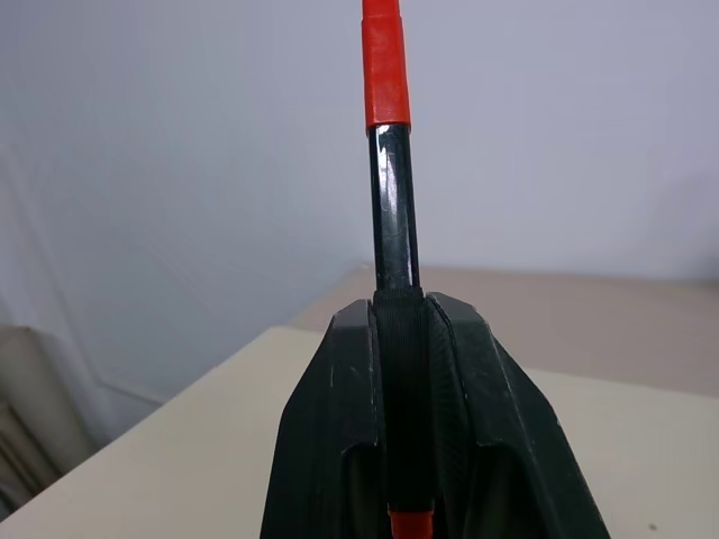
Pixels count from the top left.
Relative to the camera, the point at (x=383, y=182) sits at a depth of 10 centimeters.
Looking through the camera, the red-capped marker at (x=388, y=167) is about 10 centimeters away.
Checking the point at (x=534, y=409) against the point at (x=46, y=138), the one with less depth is the point at (x=534, y=409).
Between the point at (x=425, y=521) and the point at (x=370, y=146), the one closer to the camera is the point at (x=425, y=521).
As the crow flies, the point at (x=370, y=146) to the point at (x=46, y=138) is 99 centimeters.
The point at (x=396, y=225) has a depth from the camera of 10 centimeters.
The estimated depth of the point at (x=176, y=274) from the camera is 84 centimeters.
